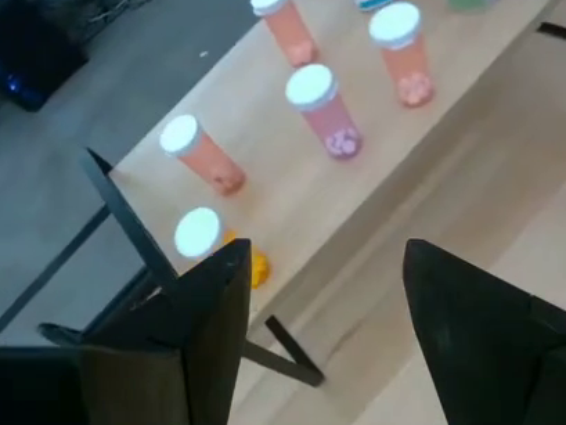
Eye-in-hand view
Prompt: Along the approach vector, what's the offset from the TCP to the pink white-capped bottle at [271, 2]?
A. 23.2 cm
B. 14.7 cm
Response: A

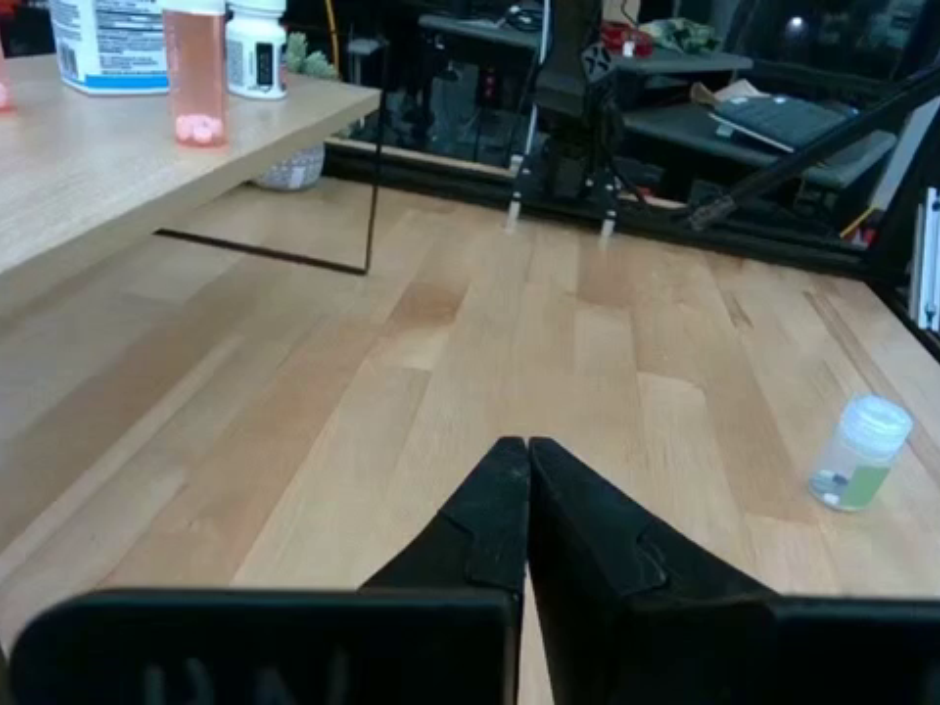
Prompt: Along the approach vector, what's the offset from the TCP to the pink bottle at [196, 116]?
A. 21.8 cm
B. 46.8 cm
Response: A

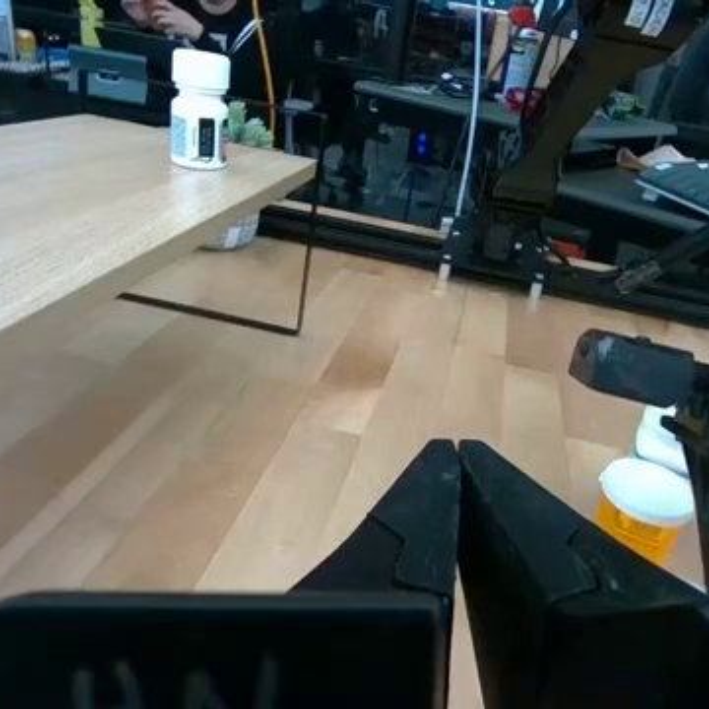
Prompt: Along the approach vector, what's the offset from the TCP to the white cap at [199, 67]?
A. 148.3 cm
B. 34.0 cm
C. 16.3 cm
D. 71.0 cm
Response: B

